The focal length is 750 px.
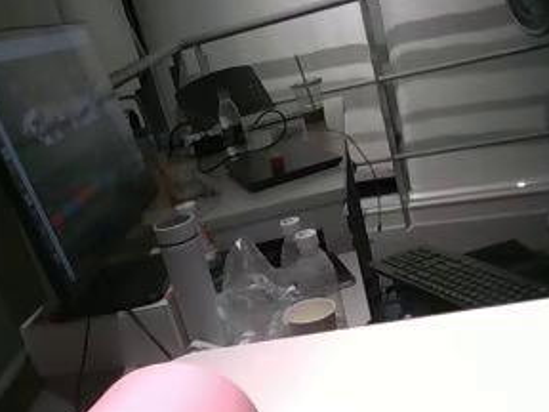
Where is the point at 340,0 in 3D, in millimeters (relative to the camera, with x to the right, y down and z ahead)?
(245, -771, 2977)

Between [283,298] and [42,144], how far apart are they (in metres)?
0.417

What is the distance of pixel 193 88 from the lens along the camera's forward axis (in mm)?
2793

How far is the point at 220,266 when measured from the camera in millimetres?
1264

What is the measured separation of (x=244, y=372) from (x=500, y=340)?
244 millimetres

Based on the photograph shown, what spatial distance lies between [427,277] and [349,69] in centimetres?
185.2

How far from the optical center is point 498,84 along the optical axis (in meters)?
3.005

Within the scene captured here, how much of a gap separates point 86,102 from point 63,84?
0.349 feet

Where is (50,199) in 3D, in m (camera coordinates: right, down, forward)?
(-0.305, -0.009, 1.009)

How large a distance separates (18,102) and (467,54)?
2271 mm

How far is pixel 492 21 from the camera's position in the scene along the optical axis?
9.602 feet

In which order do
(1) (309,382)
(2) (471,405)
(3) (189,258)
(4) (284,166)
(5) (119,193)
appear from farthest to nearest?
(4) (284,166)
(5) (119,193)
(3) (189,258)
(1) (309,382)
(2) (471,405)

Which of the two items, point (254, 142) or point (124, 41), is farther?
point (124, 41)

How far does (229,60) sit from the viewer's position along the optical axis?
3182mm

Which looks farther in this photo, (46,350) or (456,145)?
(456,145)

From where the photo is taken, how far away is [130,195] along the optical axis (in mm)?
1434

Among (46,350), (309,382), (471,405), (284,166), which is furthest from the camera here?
(284,166)

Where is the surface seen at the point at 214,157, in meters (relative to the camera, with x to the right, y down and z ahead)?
(-0.169, -0.131, 2.098)

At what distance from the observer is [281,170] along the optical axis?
168.0 centimetres

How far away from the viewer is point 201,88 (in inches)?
110.49

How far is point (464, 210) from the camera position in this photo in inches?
125.45

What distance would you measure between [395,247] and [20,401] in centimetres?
192.2

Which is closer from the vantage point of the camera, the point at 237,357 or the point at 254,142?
the point at 237,357
